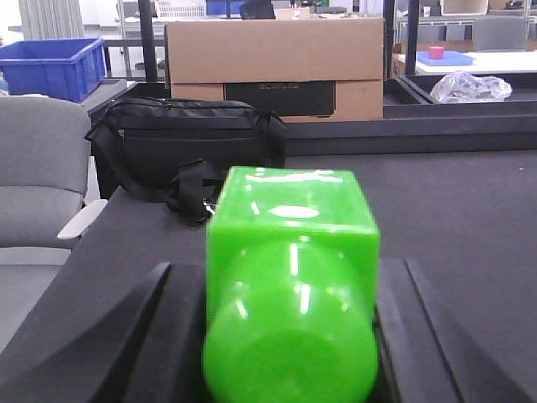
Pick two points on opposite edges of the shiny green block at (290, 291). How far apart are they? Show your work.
Real size ≈ 2.9 cm
Edges: (207, 291), (376, 293)
Apparent size = √((376 − 207)² + (293 − 291)²) = 169 px
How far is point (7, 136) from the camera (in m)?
1.299
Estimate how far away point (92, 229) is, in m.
0.792
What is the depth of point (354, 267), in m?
0.085
